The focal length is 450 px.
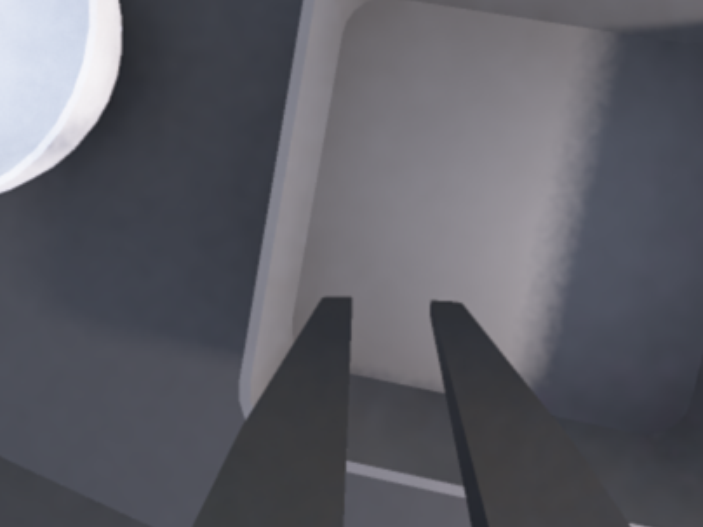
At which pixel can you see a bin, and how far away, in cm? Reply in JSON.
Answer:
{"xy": [602, 204], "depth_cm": 22.3}

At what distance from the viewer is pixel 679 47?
206mm

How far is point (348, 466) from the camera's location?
17.7 cm

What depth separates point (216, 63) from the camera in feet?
0.745

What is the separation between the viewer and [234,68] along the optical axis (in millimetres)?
227

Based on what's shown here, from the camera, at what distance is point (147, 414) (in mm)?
267

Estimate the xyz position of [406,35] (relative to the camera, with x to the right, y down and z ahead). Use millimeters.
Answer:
(27, -116, 214)

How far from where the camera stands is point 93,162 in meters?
0.242

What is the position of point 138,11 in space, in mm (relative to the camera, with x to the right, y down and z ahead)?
(-114, -135, 225)

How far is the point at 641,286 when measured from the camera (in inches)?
9.02

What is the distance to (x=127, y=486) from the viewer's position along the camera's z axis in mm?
276
